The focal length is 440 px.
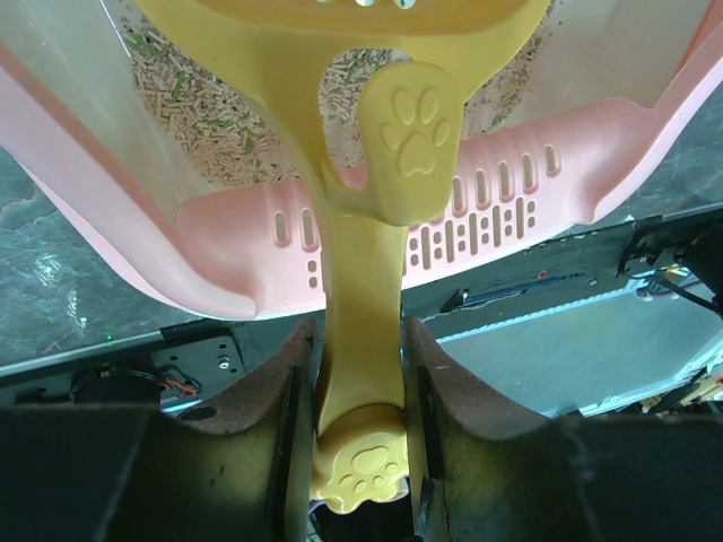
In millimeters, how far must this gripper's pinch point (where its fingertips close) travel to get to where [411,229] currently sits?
85

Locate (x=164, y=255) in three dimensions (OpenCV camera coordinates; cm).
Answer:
(-7.3, -0.6, 15.8)

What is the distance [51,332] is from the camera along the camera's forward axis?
1.037 feet

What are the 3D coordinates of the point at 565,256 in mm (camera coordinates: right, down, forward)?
(199, -16, 446)

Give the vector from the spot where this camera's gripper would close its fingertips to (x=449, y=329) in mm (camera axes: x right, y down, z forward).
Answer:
(88, 41, 324)

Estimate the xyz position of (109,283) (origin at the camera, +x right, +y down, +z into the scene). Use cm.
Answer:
(-17.7, 0.8, 30.0)

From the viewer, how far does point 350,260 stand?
0.349 ft

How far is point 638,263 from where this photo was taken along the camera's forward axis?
0.485 metres

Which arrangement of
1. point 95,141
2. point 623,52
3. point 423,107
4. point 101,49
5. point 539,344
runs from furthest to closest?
point 539,344 > point 623,52 > point 101,49 > point 95,141 > point 423,107

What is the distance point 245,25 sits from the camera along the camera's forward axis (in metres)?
0.078

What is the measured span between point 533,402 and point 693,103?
0.635 metres

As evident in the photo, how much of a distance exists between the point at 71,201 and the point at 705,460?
143 mm

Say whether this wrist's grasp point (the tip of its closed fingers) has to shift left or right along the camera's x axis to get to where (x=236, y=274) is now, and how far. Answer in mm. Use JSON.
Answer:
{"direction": "left", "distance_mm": 56}

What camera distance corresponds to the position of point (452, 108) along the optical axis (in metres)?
0.083

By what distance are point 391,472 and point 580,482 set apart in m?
0.112

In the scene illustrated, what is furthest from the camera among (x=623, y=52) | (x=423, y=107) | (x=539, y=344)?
(x=539, y=344)

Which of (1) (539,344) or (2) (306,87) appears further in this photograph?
(1) (539,344)

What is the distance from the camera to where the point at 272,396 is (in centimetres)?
8.3

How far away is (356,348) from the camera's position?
0.118 metres

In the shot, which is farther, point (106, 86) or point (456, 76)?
point (106, 86)

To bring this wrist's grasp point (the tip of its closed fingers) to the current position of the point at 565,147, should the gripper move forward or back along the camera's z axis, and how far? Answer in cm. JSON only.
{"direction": "forward", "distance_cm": 6.8}

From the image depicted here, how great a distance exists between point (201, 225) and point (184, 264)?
2.4 cm

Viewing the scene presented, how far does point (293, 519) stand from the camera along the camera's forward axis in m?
0.074

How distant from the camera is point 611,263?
0.481 metres

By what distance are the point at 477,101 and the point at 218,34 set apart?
23.3 cm

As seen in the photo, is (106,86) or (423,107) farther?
(106,86)

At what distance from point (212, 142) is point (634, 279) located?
1.619ft
